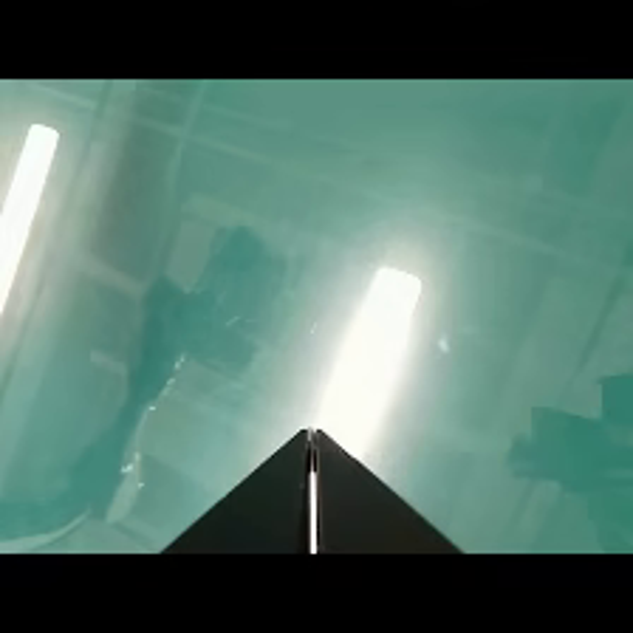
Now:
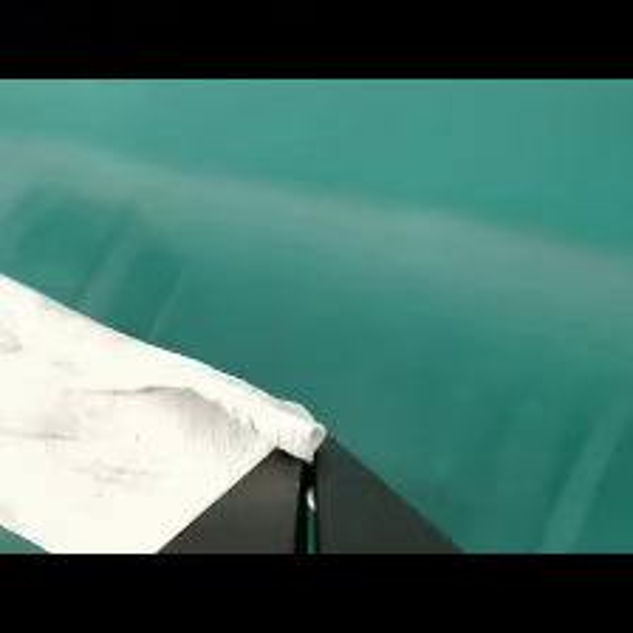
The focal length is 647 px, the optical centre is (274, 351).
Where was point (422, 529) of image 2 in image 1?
on the gripper
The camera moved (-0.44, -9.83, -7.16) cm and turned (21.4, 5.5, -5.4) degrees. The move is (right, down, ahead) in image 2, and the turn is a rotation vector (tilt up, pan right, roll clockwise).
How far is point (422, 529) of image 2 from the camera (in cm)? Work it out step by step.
Same point in image 1: it moves with the camera, so can't triangulate
Estimated depth ~ 11.2 cm
